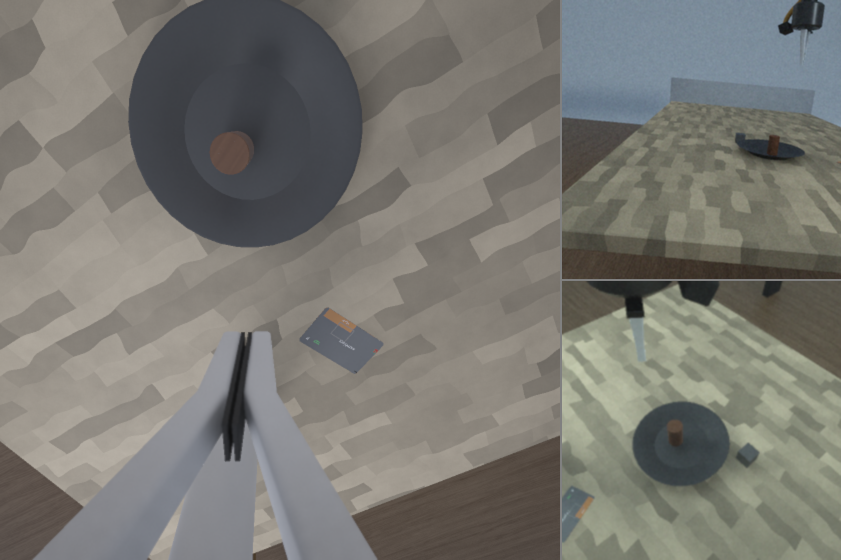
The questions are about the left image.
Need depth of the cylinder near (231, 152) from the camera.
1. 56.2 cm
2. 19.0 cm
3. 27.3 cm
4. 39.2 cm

3

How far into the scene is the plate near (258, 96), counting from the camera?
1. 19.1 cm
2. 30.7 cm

2

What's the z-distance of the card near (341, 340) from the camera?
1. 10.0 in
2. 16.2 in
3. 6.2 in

2

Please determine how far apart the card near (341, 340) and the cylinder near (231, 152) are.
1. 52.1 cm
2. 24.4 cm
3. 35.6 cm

2

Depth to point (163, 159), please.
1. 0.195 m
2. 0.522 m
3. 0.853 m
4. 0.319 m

4

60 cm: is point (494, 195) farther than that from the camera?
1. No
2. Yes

1

